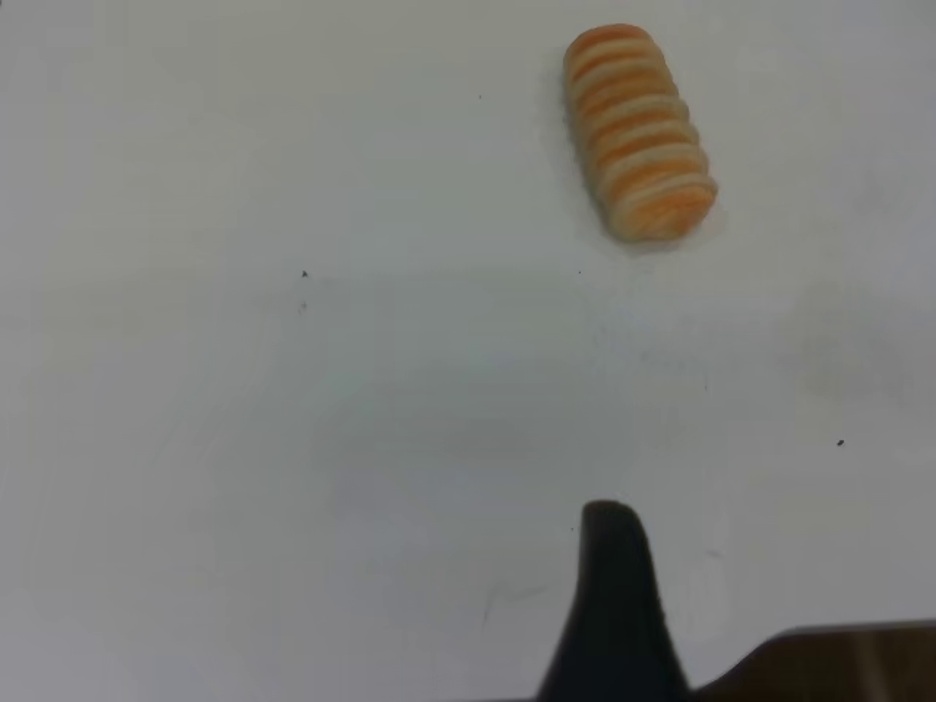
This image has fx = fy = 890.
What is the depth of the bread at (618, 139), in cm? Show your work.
True size: about 6.3 cm
Endpoints: (580, 154), (687, 114)
Size in pixels = sqrt((687 - 580)^2 + (154 - 114)^2) = 114 px
Depth = focal length * true size / size in pixels = 890 * 6.3 / 114 = 49.2 cm
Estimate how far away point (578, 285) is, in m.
0.499
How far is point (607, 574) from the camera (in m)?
0.104
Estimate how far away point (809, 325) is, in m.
0.489
